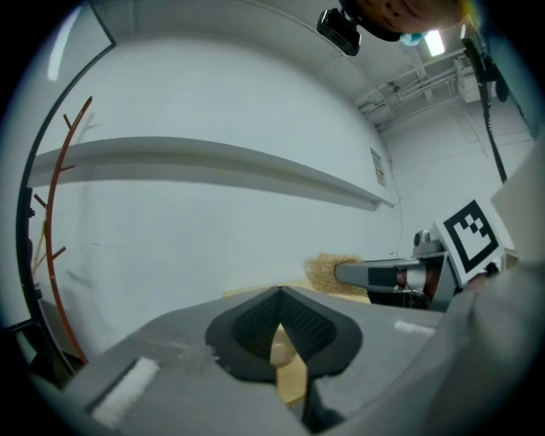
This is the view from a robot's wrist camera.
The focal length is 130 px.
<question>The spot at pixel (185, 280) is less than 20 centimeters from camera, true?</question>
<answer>No</answer>
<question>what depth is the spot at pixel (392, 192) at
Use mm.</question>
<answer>1545 millimeters</answer>
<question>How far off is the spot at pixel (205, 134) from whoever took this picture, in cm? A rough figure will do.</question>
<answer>48 centimeters</answer>
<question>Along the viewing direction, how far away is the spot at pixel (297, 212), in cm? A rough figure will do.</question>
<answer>86 centimeters</answer>
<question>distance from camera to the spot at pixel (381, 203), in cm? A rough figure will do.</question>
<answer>152 centimeters</answer>
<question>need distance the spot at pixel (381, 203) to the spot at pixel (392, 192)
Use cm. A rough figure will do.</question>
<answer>35 centimeters</answer>
